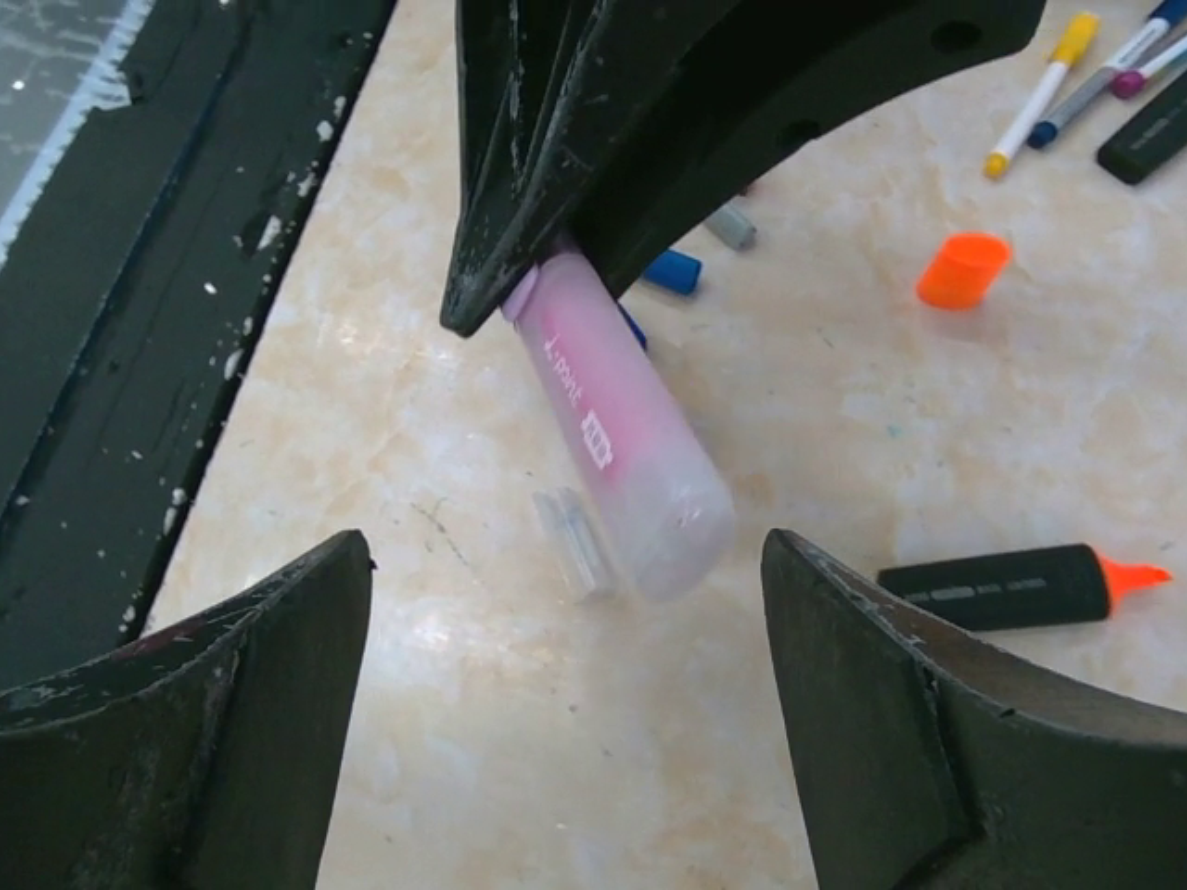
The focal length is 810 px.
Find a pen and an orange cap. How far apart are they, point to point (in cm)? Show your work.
Pen: pixel (624, 436), depth ~ 13.2 cm
Orange cap: pixel (963, 269), depth ~ 31.1 cm
Gap across the image ~ 15.7 cm
Depth gap = 31.1 - 13.2 = 17.9 cm
Straight-line distance = sqrt(gap across the image**2 + depth gap**2) = sqrt(15.7**2 + 17.9**2) = 23.8 cm
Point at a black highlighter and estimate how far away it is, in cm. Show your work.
Location: (1017, 584)
Edges: (1020, 551), (1027, 627)
Apparent size = sqrt((1027 - 1020)**2 + (627 - 551)**2) = 76 px
Actual size ~ 2.6 cm
Depth = focal length * actual size / apparent size = 810 * 2.6 / 76 = 27.7 cm
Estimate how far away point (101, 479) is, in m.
0.305
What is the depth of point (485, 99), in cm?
17.5
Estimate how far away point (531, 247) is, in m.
0.165
